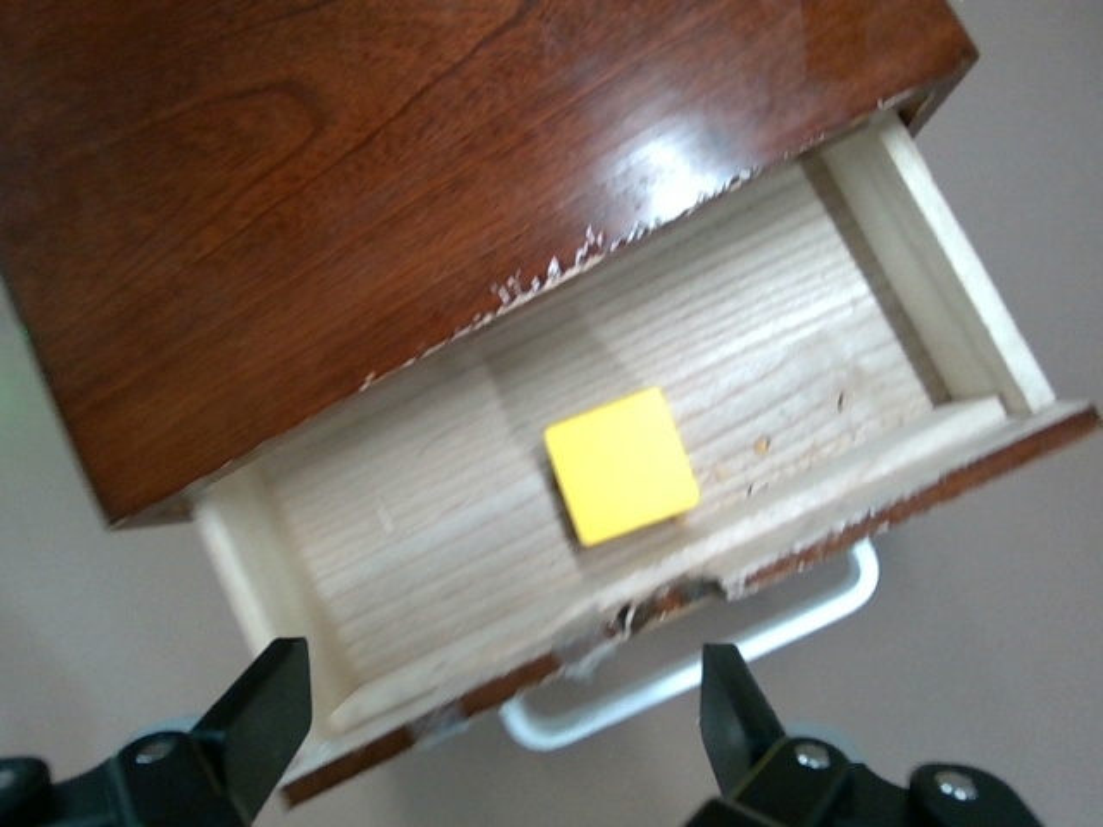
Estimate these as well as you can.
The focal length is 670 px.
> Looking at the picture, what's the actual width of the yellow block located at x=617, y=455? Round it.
5 cm
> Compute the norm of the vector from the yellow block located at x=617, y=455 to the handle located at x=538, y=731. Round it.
12 cm
